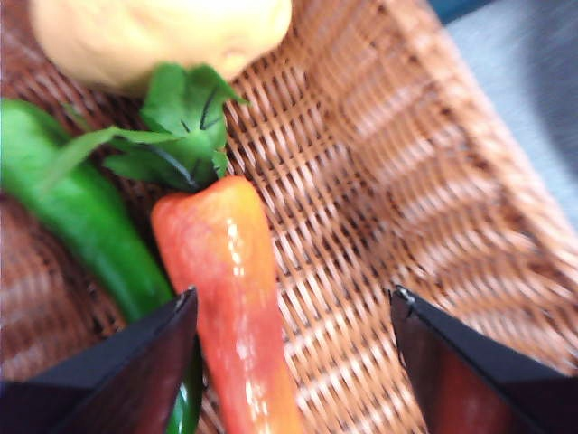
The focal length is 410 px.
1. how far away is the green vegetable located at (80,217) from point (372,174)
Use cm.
12.2
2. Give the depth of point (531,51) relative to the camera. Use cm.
22.5
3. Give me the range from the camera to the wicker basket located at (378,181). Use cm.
18.7
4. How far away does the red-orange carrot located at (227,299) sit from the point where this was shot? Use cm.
14.4
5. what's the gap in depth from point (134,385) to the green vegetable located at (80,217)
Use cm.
7.8
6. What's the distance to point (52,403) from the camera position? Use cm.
5.4
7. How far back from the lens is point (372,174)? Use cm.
19.0
